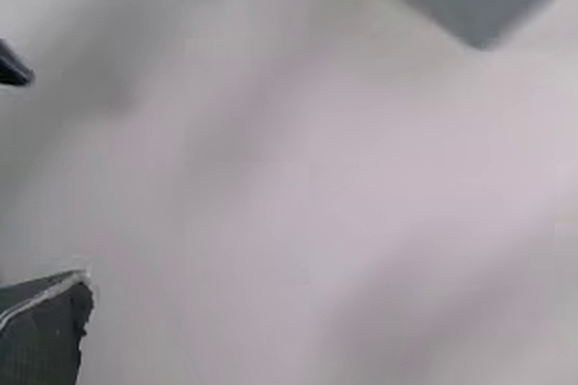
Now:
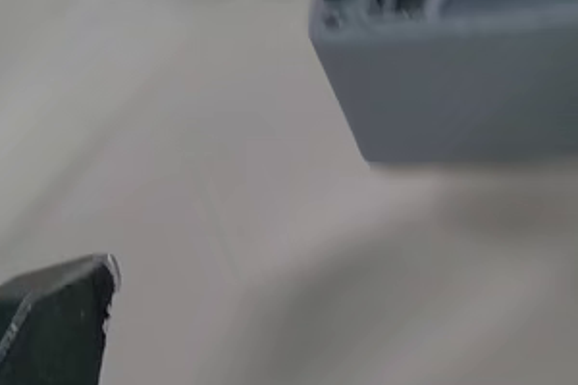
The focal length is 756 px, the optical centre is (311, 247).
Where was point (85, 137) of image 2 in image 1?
[212, 88]
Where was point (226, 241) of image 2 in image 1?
[341, 142]
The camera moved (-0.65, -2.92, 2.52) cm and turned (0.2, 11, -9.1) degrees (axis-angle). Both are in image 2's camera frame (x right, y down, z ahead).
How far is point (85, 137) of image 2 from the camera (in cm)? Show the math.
In image 1: (212, 88)
Lens distortion: small
Without the rotation = (212, 88) rotated by (-0.2, -11, 9.1) degrees = (87, 58)
Parallax in y = 58 - 137 = -79 px
Pixels from centre = 58 - 247 = -189 px
Depth = (focal length · move down - pixels from centre · move ahead) / parallax = (756 · (-2.92) - (-189) · 2.52) / (-79) = (-2207.52 - (-476.28)) / (-79) = -1731.24 / (-79) = 21.9 cm
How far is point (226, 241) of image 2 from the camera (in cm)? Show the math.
In image 1: (341, 142)
Lens distortion: small
Without the rotation = (341, 142) rotated by (-0.2, -11, 9.1) degrees = (212, 138)
Parallax in y = 138 - 241 = -103 px
Pixels from centre = 138 - 247 = -109 px
Depth = (focal length · move down - pixels from centre · move ahead) / parallax = (756 · (-2.92) - (-109) · 2.52) / (-103) = (-2207.52 - (-274.68)) / (-103) = -1932.84 / (-103) = 18.8 cm
